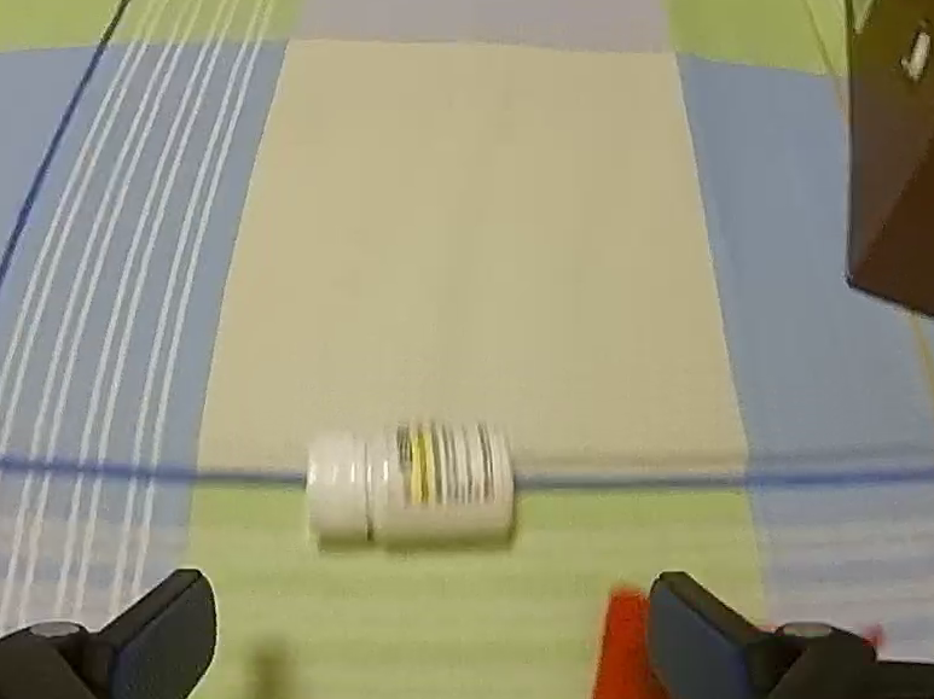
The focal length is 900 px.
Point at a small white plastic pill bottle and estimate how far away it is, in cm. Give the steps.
Location: (427, 482)
Edges: (307, 484), (512, 484)
Size in pixels = 512 − 307 = 205 px
True size ≈ 4.7 cm
Depth = focal length × true size ÷ size in pixels = 900 × 4.7 ÷ 205 = 20.6 cm
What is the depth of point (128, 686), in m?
0.10
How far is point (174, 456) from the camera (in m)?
0.23
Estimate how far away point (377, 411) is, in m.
0.24
